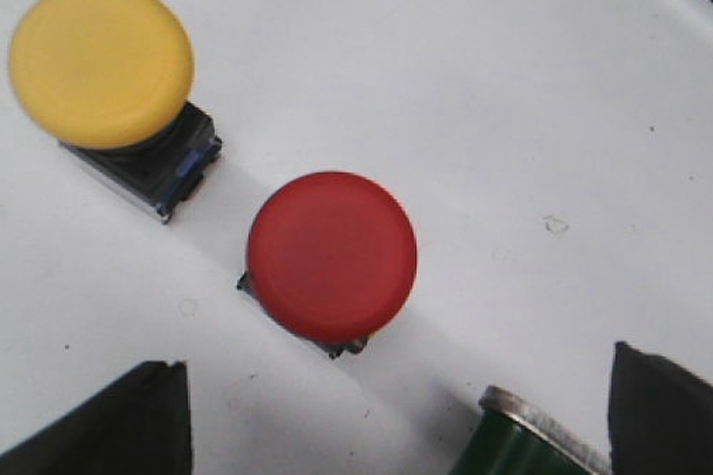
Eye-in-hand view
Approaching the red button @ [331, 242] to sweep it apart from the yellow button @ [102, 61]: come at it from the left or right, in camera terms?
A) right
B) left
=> B) left
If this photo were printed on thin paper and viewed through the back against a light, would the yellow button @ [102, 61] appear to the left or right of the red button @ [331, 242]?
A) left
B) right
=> B) right
